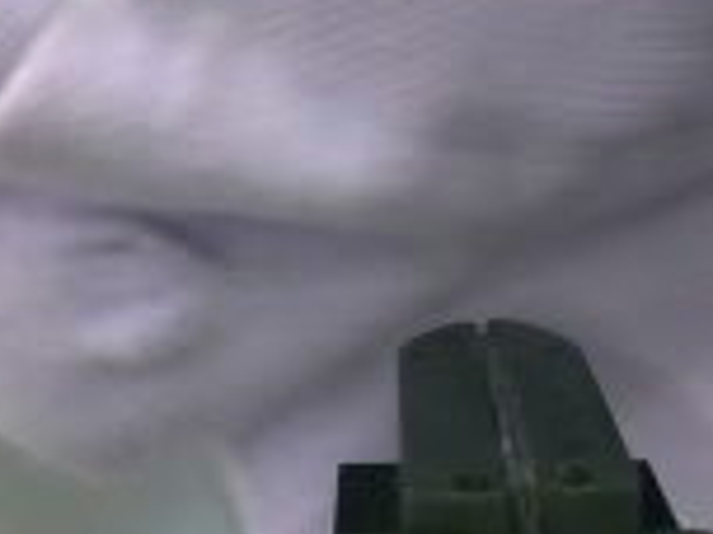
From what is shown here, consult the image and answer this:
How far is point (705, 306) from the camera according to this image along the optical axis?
0.10 meters

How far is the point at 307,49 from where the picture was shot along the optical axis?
7.1 centimetres

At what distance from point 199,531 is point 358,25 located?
7.5 cm

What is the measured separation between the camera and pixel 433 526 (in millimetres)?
68

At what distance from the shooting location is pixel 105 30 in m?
0.07

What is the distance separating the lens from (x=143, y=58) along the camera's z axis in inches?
2.78

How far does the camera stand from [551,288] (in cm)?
9.9

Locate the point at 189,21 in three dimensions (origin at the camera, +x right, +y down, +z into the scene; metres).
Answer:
(-0.011, -0.017, 0.071)

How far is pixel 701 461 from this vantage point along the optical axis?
99 millimetres

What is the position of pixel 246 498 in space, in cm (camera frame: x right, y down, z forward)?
(-1.3, 2.8, 12.3)

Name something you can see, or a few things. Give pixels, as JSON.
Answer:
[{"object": "sock", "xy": [340, 138]}]

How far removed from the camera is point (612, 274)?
0.10m
